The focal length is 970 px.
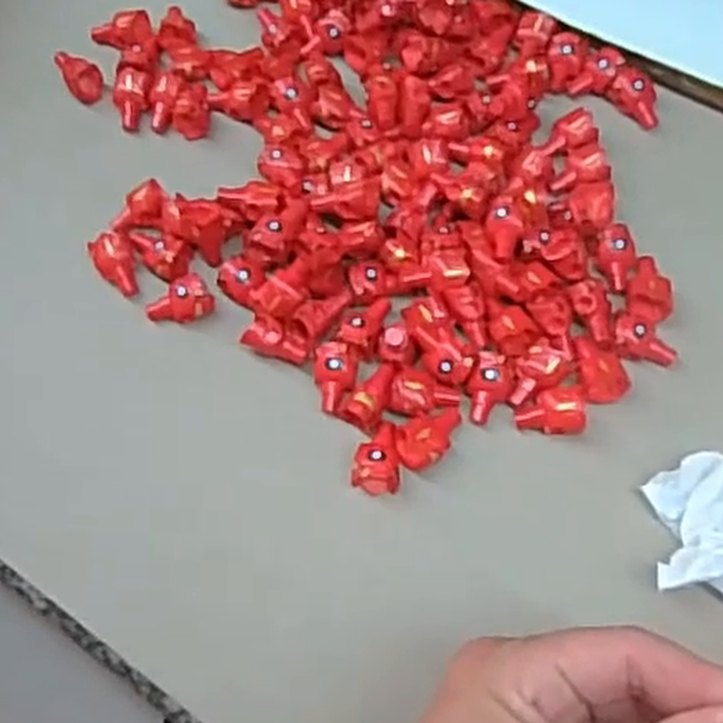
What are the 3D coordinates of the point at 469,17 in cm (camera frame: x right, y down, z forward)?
(4.8, -15.4, 42.5)

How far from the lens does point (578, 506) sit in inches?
13.42

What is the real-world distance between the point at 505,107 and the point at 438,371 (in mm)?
117

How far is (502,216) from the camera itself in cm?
36.6

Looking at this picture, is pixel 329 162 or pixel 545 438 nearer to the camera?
pixel 545 438

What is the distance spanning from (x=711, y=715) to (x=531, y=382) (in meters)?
0.13

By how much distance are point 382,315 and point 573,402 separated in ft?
0.26

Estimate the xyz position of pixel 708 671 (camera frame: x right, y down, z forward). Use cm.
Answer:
(9.0, 7.9, 25.7)

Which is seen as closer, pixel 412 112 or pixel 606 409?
pixel 606 409

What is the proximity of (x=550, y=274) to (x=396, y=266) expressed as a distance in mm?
58

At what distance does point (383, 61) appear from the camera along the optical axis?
0.41 metres

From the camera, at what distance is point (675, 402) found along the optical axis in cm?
35.5

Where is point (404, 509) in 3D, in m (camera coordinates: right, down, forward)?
(0.015, 0.051, 0.345)

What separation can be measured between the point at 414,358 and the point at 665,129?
0.15m

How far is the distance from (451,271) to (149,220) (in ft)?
0.40

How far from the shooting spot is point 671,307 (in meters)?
0.36

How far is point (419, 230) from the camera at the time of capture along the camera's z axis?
0.38m

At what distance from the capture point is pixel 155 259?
1.244 feet

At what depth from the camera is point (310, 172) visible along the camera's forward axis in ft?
1.28

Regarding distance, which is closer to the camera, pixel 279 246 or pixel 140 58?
pixel 279 246

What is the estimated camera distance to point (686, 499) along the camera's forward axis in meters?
0.33
